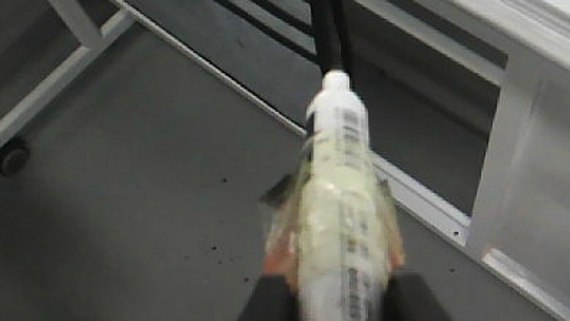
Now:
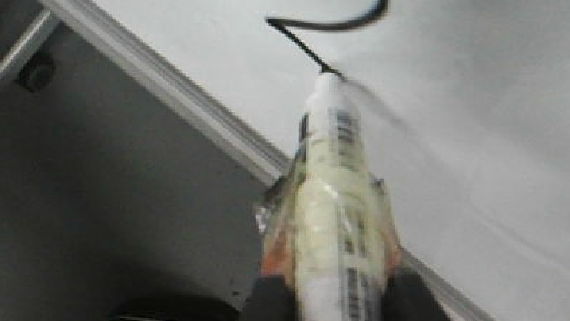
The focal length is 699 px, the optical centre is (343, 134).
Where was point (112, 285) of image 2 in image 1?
out of view
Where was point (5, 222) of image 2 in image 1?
out of view
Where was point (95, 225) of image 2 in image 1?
[49, 309]
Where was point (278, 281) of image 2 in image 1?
on the gripper
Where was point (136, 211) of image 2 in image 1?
[95, 294]
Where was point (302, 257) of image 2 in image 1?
moved
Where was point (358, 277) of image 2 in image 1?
moved
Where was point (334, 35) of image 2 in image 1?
out of view
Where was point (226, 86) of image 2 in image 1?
out of view
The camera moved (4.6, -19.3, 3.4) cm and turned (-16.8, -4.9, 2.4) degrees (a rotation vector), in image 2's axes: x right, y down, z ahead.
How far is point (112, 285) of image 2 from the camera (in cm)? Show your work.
Same point in image 1: out of view, so can't triangulate
Estimated depth ≈ 111.8 cm
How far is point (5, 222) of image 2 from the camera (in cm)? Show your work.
Same point in image 1: out of view, so can't triangulate
Estimated depth ≈ 116.8 cm
